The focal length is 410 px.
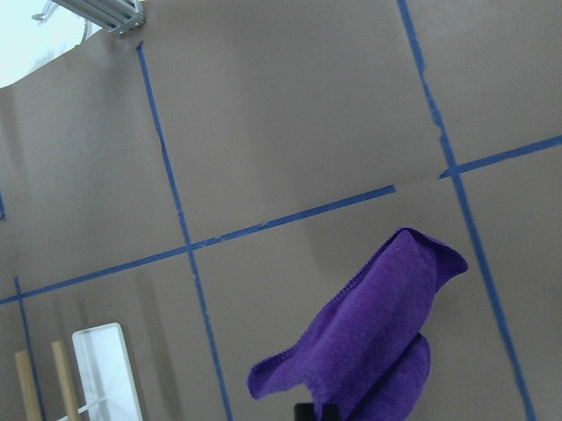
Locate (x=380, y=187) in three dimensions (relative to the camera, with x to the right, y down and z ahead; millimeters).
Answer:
(127, -28, 522)

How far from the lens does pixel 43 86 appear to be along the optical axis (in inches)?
29.58

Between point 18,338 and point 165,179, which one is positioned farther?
point 18,338

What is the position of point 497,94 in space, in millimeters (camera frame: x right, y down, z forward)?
(251, -134, 472)

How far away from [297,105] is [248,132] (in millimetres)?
82

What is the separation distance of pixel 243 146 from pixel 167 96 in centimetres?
16.2

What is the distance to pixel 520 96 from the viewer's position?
46.4 centimetres

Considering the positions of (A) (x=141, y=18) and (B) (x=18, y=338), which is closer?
(A) (x=141, y=18)

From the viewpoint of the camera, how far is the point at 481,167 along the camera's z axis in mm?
479

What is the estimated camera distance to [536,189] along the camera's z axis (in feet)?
1.500

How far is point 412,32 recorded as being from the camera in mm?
508

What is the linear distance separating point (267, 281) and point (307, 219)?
108 millimetres

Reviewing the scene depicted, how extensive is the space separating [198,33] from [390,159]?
354 mm

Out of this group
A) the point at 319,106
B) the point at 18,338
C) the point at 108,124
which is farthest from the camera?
the point at 18,338

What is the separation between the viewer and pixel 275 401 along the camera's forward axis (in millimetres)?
576

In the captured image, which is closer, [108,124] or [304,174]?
[304,174]

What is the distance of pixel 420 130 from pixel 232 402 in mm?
467

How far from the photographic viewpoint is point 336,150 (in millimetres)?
544

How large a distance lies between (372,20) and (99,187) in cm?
50.9

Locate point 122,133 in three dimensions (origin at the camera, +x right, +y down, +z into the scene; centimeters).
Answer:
(-26.8, -12.7, 68.2)

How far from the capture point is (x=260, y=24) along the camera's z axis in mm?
586

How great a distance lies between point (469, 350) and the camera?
0.482 metres

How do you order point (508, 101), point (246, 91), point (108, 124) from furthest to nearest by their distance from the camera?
point (108, 124)
point (246, 91)
point (508, 101)
